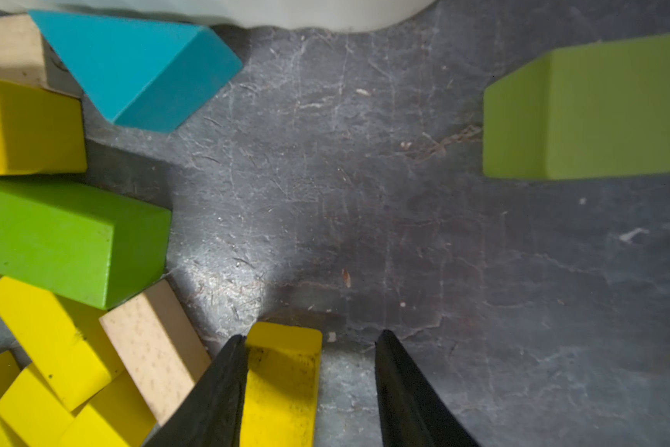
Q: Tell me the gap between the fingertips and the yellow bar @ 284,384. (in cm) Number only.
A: 1.6
